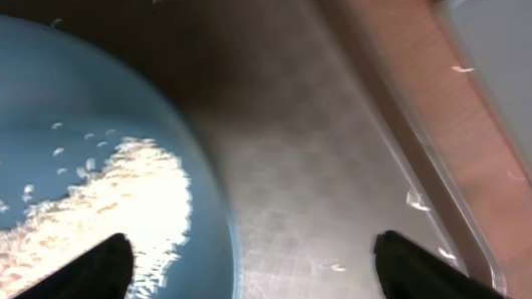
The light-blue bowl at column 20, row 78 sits 15.1 cm from the gripper's fingertips.
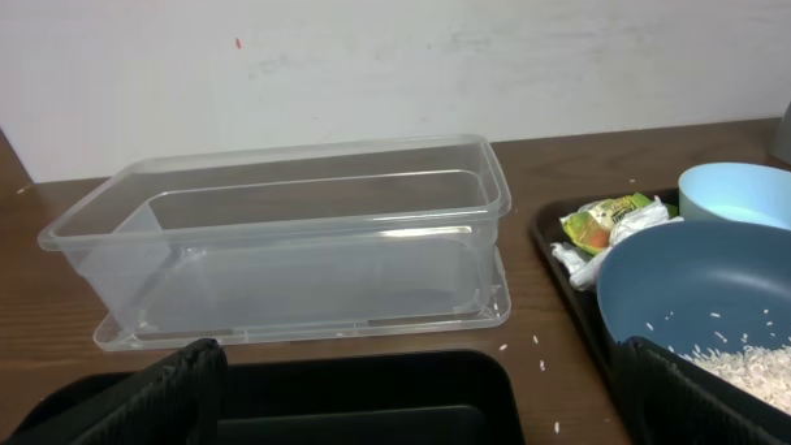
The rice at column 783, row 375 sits 28.2 cm from the gripper's fingertips.
